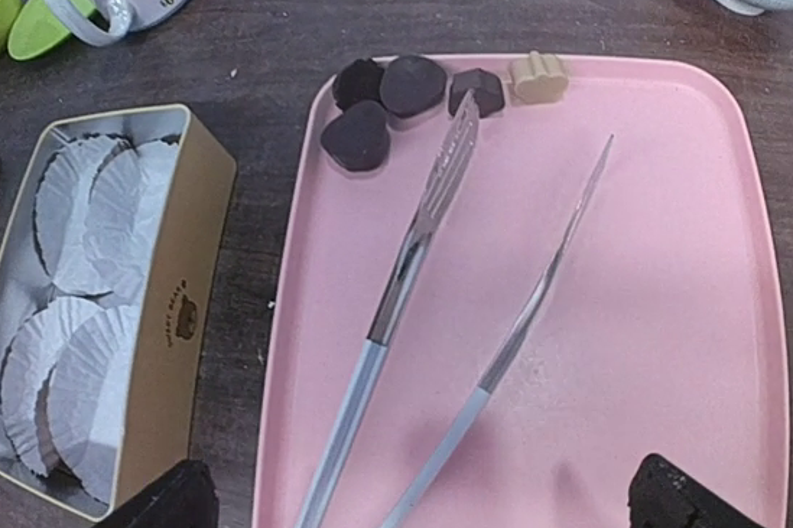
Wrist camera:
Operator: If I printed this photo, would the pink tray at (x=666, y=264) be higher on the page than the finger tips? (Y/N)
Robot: Y
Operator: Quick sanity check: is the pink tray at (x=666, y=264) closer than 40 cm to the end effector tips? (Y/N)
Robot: Y
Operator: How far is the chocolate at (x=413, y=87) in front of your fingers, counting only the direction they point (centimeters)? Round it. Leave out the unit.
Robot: 17
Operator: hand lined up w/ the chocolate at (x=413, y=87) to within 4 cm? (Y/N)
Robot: N
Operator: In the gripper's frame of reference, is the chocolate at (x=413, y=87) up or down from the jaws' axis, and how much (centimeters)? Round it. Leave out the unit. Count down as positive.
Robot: -6
